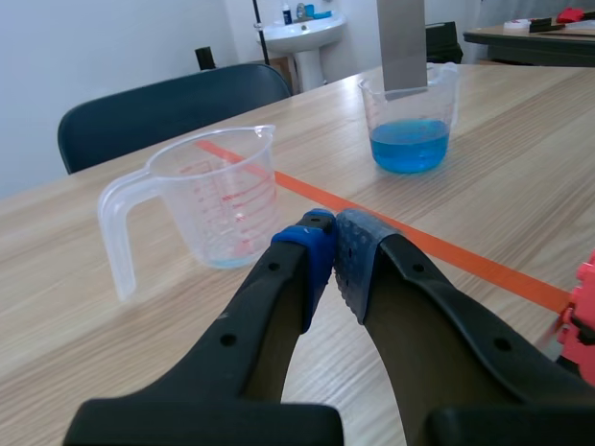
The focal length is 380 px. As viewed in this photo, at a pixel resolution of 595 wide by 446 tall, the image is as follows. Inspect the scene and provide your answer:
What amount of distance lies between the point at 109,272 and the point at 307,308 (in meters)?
0.261

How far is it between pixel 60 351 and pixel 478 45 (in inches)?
47.77

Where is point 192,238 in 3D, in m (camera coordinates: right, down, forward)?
(-0.075, 0.011, 0.269)

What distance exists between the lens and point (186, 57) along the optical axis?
90.34 inches

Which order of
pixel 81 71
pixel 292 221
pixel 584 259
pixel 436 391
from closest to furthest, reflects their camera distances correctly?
1. pixel 436 391
2. pixel 584 259
3. pixel 292 221
4. pixel 81 71

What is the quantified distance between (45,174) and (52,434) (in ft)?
7.126

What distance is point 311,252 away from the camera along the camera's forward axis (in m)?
0.104

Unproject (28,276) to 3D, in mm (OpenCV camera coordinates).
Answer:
(-238, 48, 330)

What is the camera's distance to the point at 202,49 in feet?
6.877

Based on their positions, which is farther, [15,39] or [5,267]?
[15,39]

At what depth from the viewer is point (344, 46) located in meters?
2.552

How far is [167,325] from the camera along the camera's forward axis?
0.247 m

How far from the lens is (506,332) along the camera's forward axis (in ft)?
0.220

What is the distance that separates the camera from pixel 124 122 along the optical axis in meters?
0.658

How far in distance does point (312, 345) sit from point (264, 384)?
14.9 cm

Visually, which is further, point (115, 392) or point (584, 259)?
point (584, 259)

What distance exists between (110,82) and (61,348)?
2.184 metres

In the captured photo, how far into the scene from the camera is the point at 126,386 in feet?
0.686

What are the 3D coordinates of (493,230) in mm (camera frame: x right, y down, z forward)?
(146, 6, 279)

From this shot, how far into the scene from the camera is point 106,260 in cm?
33.2

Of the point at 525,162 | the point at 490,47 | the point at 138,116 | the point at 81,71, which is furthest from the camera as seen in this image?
the point at 81,71

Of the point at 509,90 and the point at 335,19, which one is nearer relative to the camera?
the point at 509,90

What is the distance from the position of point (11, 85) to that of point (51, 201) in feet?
5.809
